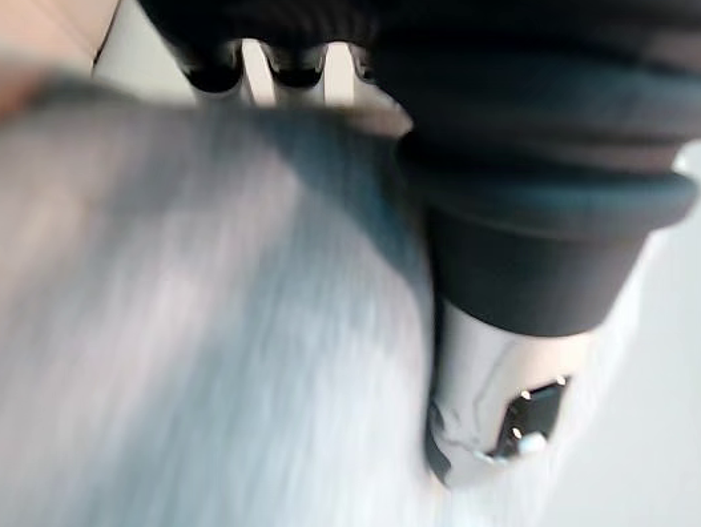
| proximity winner pixel (x=206, y=393) vs pixel (x=238, y=131) | pixel (x=206, y=393) |
| proximity winner pixel (x=647, y=232) vs pixel (x=216, y=121) | pixel (x=647, y=232) |
| pixel (x=32, y=490) depth value | 6.5 centimetres |
| pixel (x=33, y=381) / pixel (x=323, y=501) distance | 5.6 centimetres |
| pixel (x=33, y=381) depth estimate | 7.1 centimetres |
| pixel (x=323, y=501) distance from lens | 7.4 centimetres |
